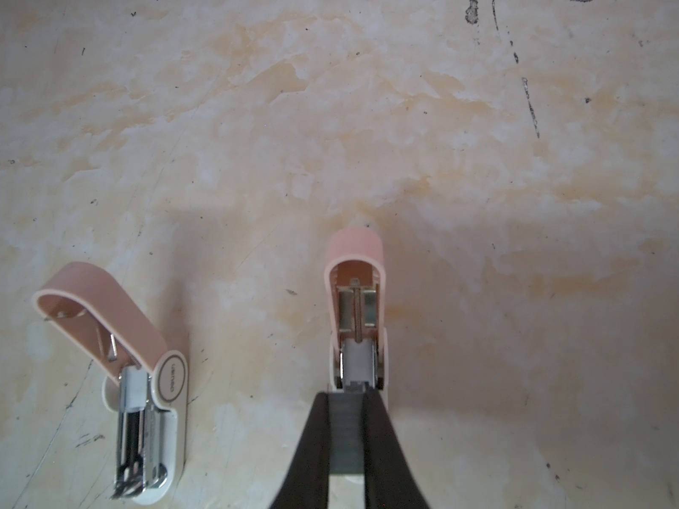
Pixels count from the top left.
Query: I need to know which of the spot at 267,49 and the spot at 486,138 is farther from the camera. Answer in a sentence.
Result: Of the spot at 267,49 and the spot at 486,138, the camera is farther from the spot at 267,49.
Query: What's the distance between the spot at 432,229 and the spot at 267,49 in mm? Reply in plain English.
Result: Straight-line distance, the spot at 432,229 to the spot at 267,49: 172 mm.
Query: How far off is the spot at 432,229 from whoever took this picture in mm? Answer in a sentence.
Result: In camera coordinates, the spot at 432,229 has a depth of 166 mm.
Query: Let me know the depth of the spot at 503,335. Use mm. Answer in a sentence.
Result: The camera is separated from the spot at 503,335 by 150 mm.
